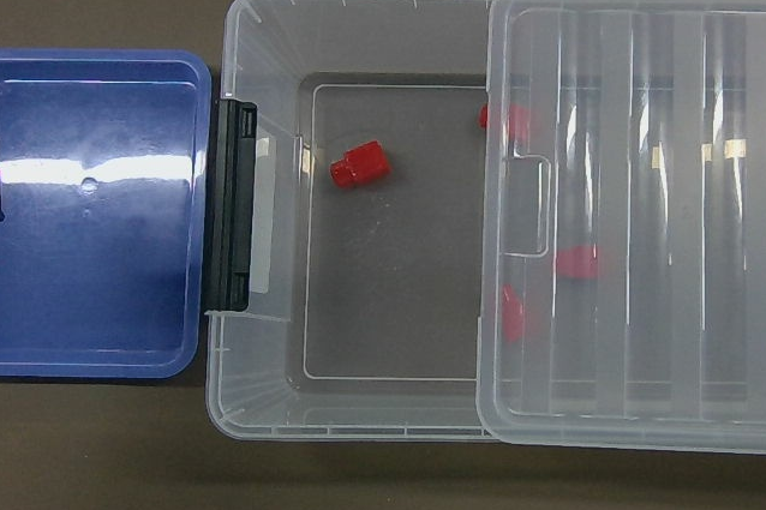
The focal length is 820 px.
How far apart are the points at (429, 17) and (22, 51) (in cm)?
42.4
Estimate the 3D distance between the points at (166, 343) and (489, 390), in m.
0.37
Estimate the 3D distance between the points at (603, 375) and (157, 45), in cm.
58.4
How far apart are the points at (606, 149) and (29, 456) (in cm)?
64.7
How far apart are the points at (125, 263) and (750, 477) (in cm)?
67.3
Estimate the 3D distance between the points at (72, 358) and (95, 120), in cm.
24.8
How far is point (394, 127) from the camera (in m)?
0.87
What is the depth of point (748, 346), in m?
0.67
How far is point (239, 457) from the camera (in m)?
0.83
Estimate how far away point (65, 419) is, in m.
0.83
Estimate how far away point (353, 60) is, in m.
0.88
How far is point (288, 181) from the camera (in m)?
0.86
